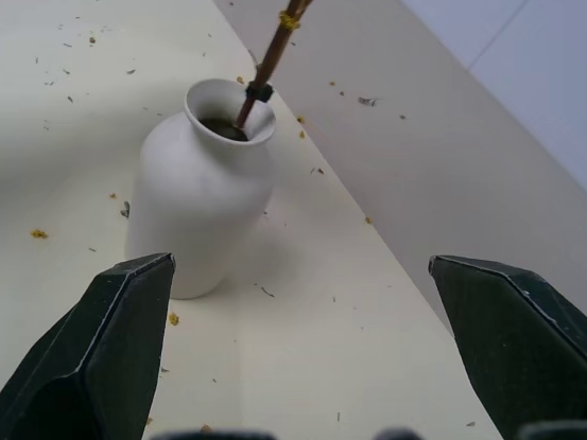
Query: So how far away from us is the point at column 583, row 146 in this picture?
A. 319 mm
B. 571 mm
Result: B. 571 mm
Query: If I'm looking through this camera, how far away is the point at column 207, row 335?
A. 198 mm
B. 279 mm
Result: B. 279 mm
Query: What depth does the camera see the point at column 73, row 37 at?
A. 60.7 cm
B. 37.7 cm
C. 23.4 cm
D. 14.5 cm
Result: B. 37.7 cm
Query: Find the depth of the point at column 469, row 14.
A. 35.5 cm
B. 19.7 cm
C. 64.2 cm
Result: C. 64.2 cm
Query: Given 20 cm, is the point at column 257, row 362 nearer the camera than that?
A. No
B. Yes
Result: A. No
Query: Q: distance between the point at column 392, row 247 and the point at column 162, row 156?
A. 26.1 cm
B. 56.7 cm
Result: A. 26.1 cm
